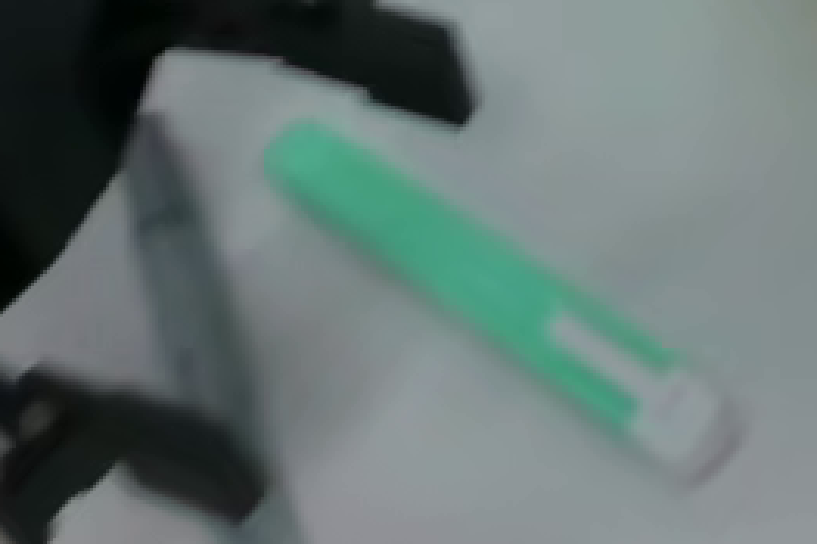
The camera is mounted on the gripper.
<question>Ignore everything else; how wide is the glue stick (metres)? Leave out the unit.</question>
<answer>0.017</answer>
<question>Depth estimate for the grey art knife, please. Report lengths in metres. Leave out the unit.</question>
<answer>0.366</answer>
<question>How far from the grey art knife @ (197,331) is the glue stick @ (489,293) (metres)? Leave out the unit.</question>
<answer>0.061</answer>
